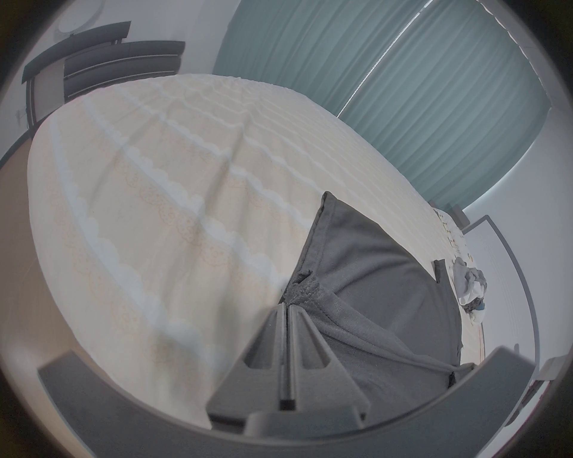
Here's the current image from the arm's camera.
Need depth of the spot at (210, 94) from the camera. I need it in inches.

10.7 inches

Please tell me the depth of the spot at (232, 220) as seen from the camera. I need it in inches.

5.3 inches

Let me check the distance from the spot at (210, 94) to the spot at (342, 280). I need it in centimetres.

46.0 centimetres

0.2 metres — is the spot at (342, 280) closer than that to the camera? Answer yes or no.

Yes

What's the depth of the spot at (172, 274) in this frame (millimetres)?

89 millimetres

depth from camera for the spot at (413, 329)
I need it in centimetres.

16.1 centimetres

